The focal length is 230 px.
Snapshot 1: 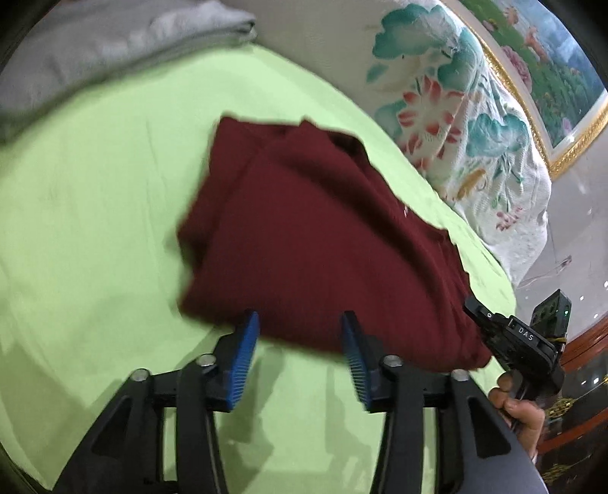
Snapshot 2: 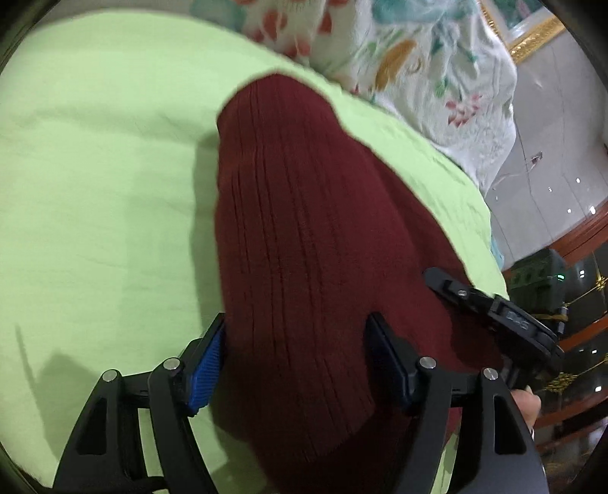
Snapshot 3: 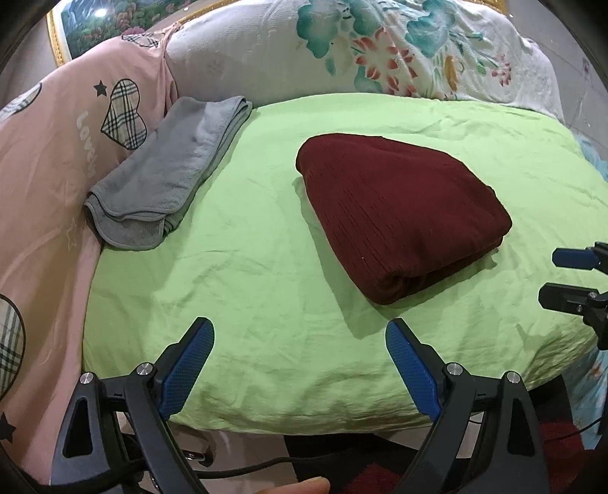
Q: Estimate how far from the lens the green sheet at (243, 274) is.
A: 281 millimetres
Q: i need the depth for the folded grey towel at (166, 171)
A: 408 millimetres
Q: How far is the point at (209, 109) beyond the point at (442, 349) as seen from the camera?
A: 339 millimetres
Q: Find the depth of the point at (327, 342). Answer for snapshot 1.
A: 150 millimetres
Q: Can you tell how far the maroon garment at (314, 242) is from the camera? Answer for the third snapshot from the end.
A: 165 millimetres
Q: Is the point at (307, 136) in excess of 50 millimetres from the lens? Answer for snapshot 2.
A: yes
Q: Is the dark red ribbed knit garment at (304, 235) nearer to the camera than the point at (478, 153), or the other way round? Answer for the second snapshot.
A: the dark red ribbed knit garment at (304, 235)
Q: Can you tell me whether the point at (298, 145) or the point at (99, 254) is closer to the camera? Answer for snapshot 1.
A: the point at (99, 254)
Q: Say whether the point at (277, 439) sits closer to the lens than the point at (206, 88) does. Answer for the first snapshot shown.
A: yes
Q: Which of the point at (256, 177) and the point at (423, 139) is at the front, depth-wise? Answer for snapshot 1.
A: the point at (256, 177)
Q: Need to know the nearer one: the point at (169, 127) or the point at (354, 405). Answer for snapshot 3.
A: the point at (354, 405)
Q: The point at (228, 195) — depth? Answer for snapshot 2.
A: 116 millimetres
